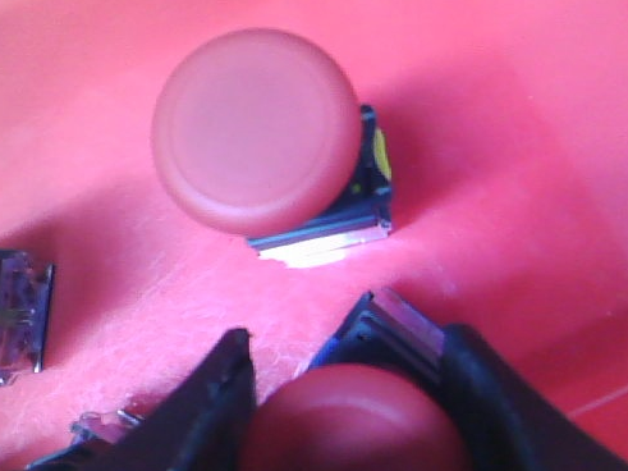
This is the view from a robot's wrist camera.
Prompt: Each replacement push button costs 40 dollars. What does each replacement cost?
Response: Each replacement push button costs 40 dollars.

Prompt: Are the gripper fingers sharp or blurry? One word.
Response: Blurry

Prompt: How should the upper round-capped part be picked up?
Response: Open the fingers wide enough to fit around the round cap, then grip its sides gently.

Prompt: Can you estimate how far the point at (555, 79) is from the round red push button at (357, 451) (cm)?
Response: 13.6 cm

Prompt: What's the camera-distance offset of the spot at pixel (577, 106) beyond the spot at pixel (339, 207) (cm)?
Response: 3.6 cm

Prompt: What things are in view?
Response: Two round red caps with dark bodies, some small dark parts at the left, and dark gripper fingers, over a red surface.

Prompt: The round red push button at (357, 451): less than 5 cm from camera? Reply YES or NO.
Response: NO

